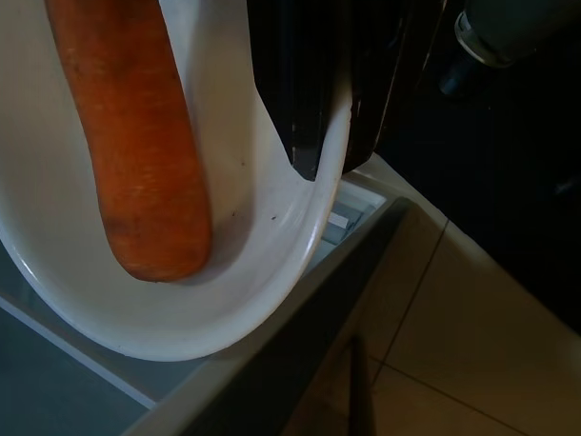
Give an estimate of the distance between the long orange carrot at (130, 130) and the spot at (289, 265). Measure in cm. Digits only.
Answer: 6.8
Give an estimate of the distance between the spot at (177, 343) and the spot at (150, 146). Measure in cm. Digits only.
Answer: 5.9
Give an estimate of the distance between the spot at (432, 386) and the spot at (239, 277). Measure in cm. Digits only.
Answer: 76.7
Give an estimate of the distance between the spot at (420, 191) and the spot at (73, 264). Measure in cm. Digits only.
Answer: 62.8
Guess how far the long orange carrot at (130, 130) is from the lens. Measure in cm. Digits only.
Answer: 11.3
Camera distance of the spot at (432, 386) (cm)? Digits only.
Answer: 74.8
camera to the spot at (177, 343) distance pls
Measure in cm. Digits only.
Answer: 10.6
